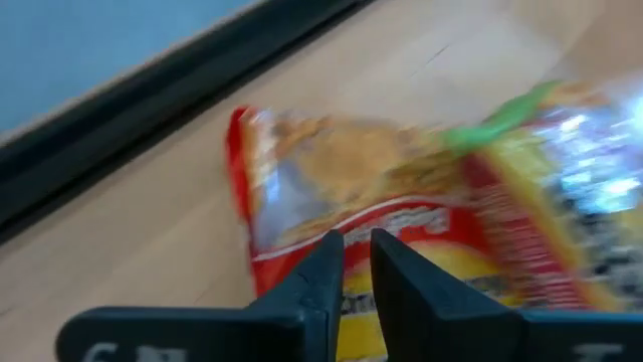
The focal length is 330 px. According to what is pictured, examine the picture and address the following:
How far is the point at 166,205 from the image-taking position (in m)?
0.14

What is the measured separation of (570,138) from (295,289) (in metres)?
0.12

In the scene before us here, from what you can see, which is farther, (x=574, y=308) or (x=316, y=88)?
(x=316, y=88)

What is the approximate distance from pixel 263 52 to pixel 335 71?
0.131ft

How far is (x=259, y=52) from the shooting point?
162mm

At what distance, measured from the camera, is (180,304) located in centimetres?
12.7

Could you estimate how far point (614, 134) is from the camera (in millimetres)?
128

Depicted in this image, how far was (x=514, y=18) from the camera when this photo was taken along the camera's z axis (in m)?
0.23

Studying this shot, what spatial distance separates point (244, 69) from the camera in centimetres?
16.0

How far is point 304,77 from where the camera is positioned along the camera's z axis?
0.17 meters

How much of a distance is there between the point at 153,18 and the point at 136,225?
0.343ft

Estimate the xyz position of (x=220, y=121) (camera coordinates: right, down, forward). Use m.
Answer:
(-0.050, -0.030, 0.155)

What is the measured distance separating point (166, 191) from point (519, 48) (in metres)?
0.24

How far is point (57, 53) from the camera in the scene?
147 millimetres

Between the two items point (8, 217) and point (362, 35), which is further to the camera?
point (362, 35)

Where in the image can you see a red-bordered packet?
(402,221)

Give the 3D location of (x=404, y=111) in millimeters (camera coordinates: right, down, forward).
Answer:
(45, -41, 181)

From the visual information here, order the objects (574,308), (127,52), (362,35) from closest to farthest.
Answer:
(574,308), (127,52), (362,35)
